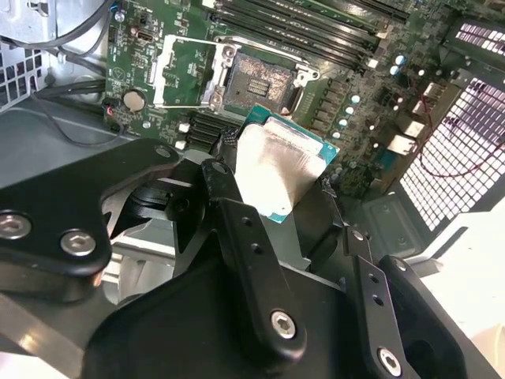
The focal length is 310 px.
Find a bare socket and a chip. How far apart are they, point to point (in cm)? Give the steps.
Bare socket: at (254, 76), depth ~ 29.4 cm
Chip: at (278, 162), depth ~ 14.3 cm
Gap in the image plane ~ 9.3 cm
Depth gap = 29.4 - 14.3 = 15.1 cm
Straight-line distance = sqrt(gap in the image plane**2 + depth gap**2) = sqrt(9.3**2 + 15.1**2) = 17.7 cm
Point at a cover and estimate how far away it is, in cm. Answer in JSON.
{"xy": [160, 74], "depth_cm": 25.0}
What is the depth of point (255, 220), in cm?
8.9
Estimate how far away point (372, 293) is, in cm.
8.4
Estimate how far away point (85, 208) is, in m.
0.07
